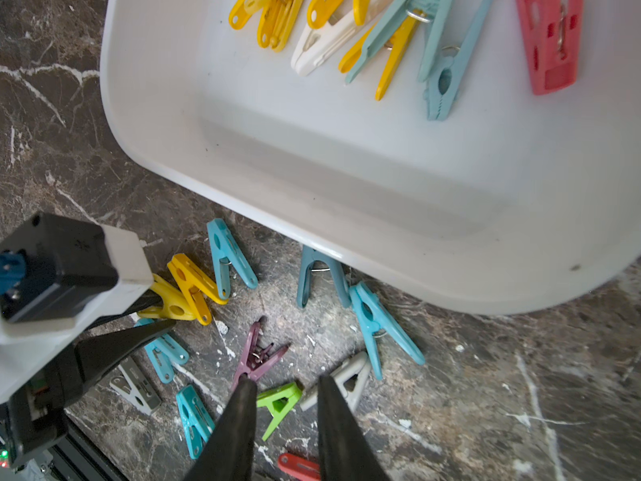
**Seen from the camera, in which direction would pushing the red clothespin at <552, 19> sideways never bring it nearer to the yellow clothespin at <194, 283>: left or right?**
right

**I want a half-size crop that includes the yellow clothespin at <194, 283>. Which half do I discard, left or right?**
right

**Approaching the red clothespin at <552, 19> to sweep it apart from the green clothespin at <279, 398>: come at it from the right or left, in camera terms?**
left

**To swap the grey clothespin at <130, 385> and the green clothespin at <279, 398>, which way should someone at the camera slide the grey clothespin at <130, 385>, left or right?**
right

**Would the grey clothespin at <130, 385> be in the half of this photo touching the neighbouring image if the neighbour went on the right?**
no

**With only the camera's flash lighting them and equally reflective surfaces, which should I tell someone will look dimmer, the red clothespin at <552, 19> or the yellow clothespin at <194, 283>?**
the yellow clothespin

